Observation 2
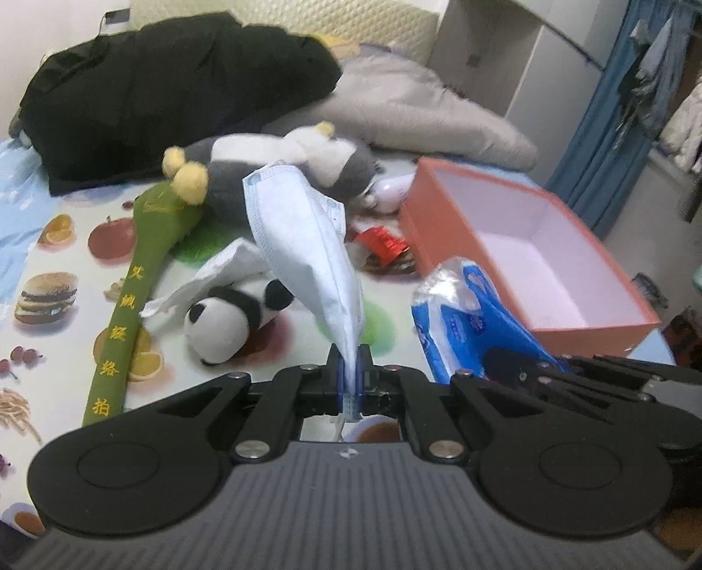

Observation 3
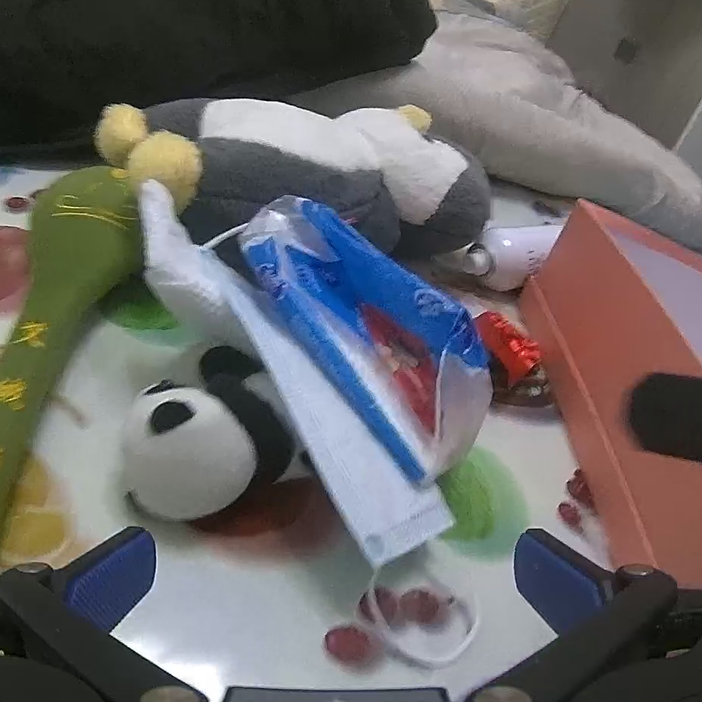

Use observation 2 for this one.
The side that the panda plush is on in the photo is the left.
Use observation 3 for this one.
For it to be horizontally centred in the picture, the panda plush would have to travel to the right.
